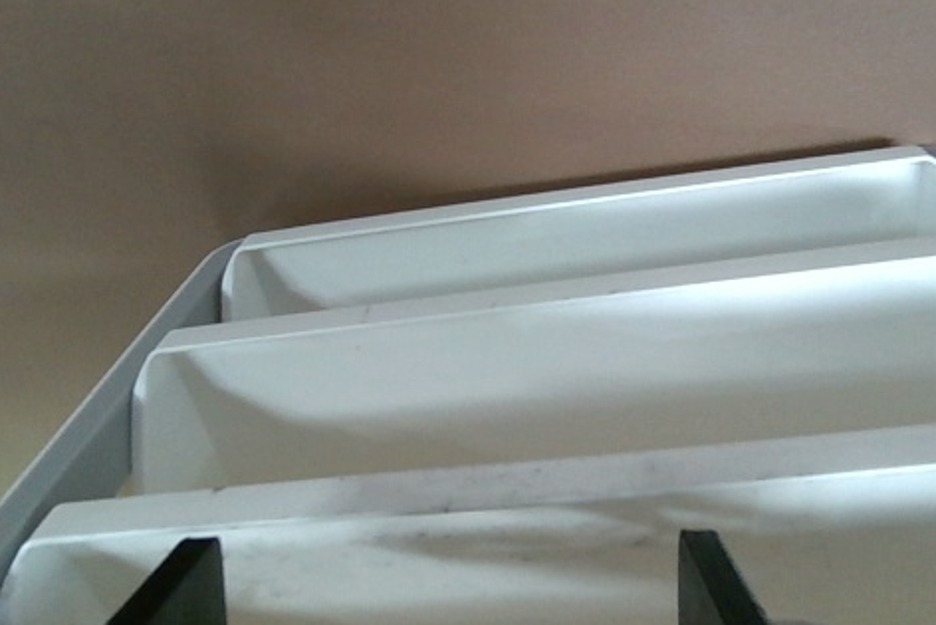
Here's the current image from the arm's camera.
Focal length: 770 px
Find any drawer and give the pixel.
(x=613, y=540)

